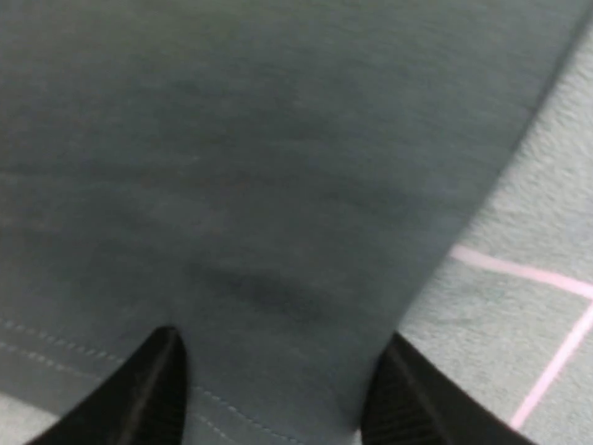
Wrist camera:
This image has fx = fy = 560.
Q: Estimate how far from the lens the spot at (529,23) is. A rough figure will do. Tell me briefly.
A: Roughly 90mm from the viewpoint.
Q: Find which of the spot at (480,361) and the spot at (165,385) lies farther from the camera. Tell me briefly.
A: Probably the spot at (480,361).
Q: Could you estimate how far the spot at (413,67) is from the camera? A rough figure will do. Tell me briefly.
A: The camera is 95mm from the spot at (413,67).
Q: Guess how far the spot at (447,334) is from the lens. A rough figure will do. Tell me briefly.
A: Maybe 115mm.
